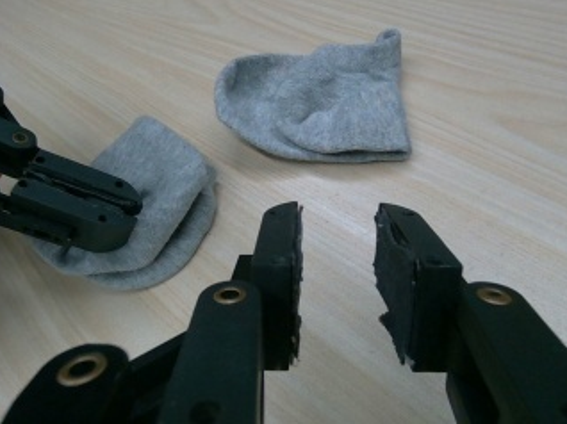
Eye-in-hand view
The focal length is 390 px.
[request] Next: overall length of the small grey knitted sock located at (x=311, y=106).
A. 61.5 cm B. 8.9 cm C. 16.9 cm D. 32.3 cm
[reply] B. 8.9 cm
